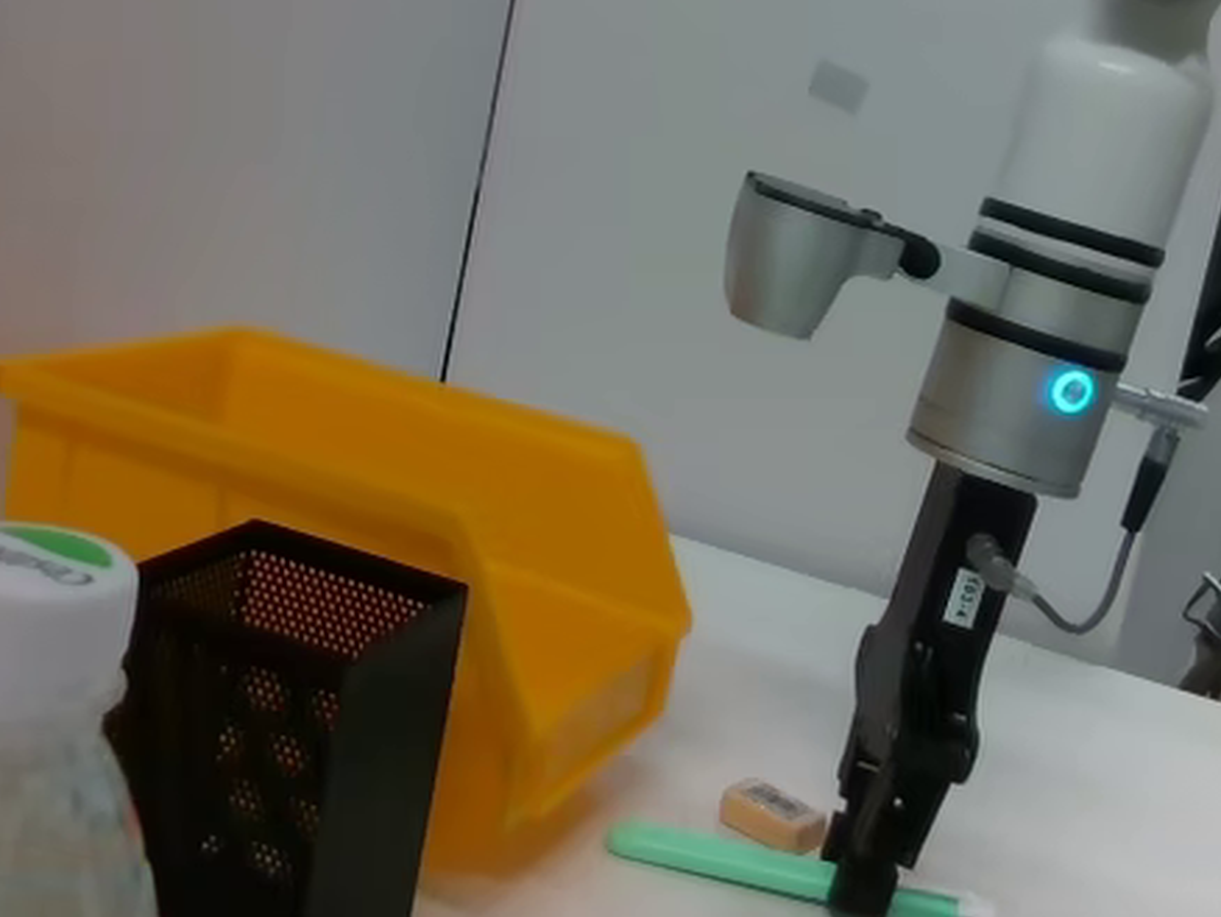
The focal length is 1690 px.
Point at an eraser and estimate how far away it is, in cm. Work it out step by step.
Pixel: (773, 812)
Edges: (724, 797), (822, 836)
Size in the image = √((822 − 724)² + (836 − 797)²) = 105 px
Physical size ≈ 3.6 cm
Depth = focal length × physical size ÷ size in the image = 1690 × 3.6 ÷ 105 = 57.9 cm
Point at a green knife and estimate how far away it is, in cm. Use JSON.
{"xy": [703, 859], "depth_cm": 56.6}
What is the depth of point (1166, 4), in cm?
54.2
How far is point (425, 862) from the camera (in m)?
0.532
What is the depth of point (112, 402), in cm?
54.7
